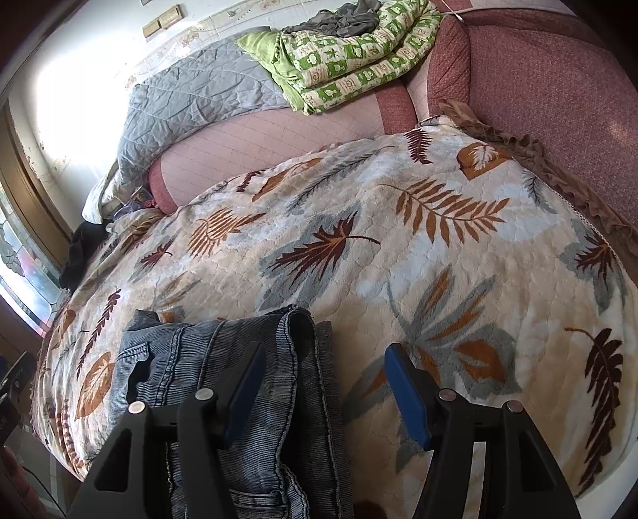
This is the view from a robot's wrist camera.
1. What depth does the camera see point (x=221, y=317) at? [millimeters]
265 mm
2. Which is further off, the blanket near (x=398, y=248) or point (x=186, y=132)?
Point (x=186, y=132)
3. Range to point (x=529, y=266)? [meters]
0.184 m
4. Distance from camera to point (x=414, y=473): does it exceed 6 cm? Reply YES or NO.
YES
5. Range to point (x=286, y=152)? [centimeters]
54.8 cm
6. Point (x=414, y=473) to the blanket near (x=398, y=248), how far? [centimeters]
21.3 cm
